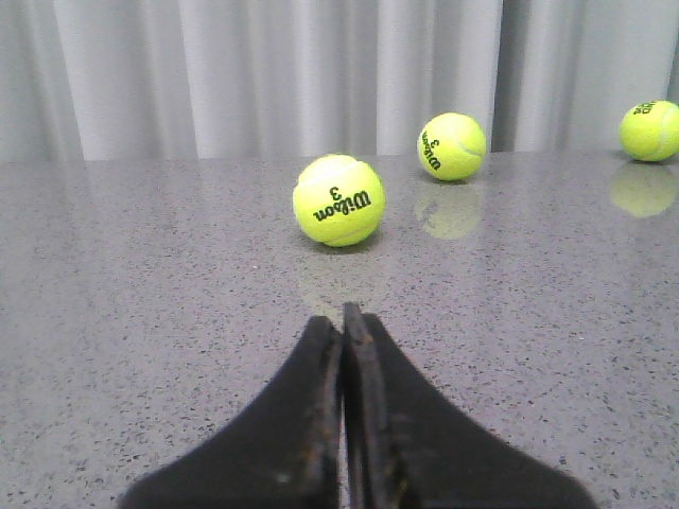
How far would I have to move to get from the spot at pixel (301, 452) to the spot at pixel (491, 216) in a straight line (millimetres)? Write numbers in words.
Four hundred one millimetres

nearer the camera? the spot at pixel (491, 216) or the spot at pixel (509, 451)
The spot at pixel (509, 451)

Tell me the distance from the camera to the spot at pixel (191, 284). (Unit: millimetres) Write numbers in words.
Three hundred forty-six millimetres

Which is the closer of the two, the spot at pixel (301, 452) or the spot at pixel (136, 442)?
The spot at pixel (301, 452)

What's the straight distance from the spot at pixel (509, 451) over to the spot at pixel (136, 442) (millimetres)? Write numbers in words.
One hundred ninety-two millimetres

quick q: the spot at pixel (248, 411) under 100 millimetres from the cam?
Yes

